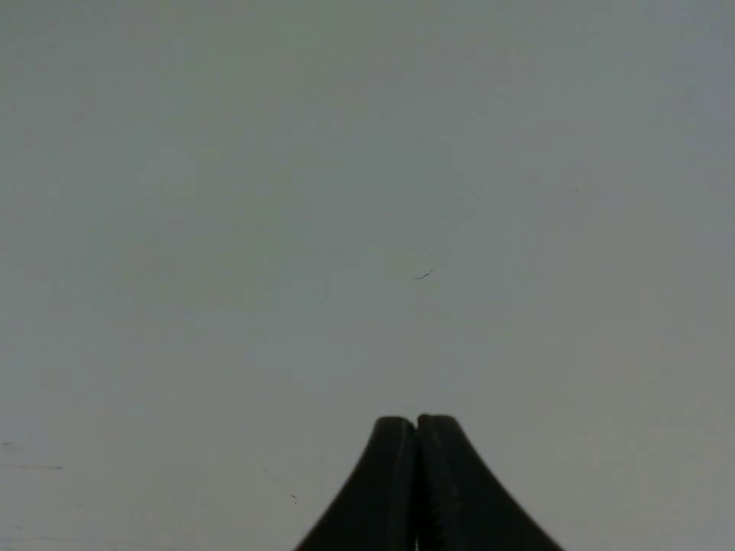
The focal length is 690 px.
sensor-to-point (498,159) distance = 792 mm
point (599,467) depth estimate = 762 mm
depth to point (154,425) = 919 mm
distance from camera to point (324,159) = 835 mm
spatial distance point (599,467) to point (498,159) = 365 mm
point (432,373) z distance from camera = 813 mm
